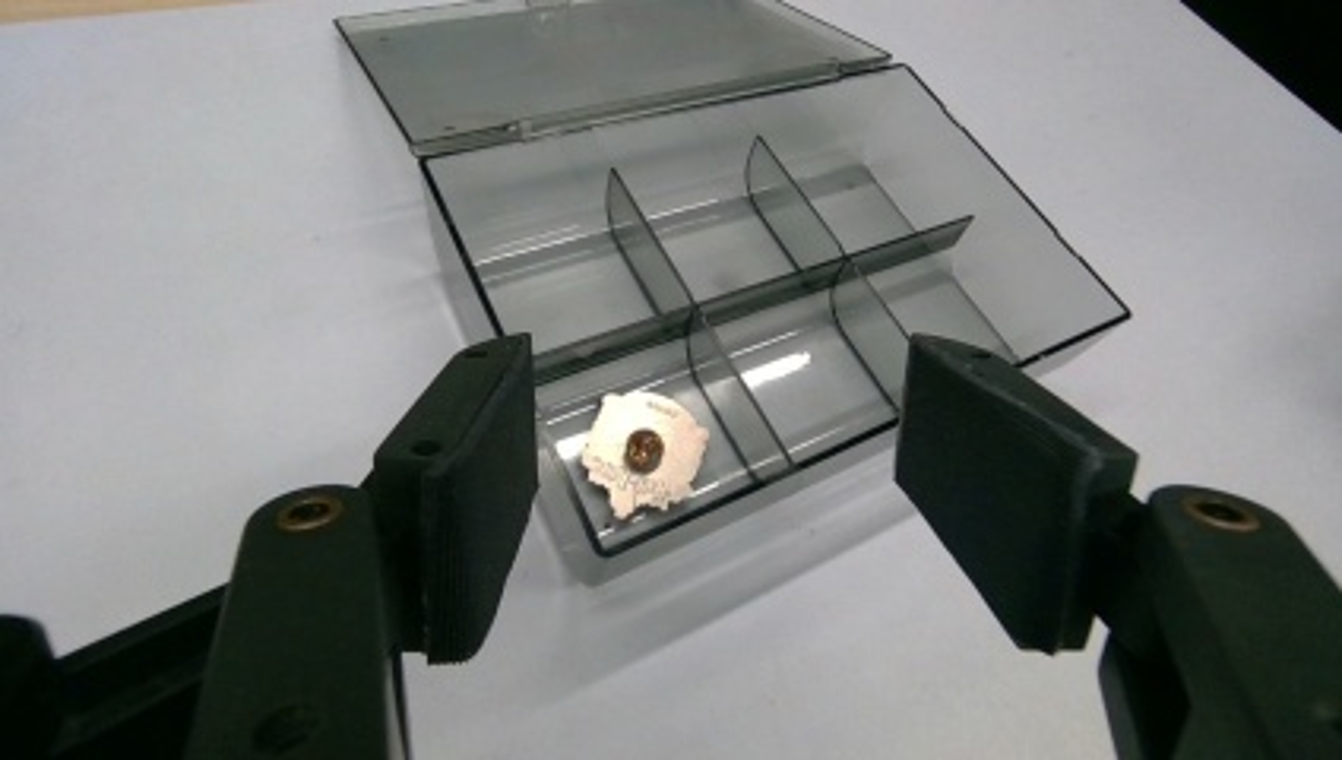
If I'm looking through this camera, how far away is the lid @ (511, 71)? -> ~25.5cm.
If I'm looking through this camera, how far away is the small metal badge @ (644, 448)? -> ~19.7cm.
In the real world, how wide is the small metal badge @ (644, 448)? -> ~3.2cm.
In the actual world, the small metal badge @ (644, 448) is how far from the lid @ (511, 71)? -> ~15.5cm.
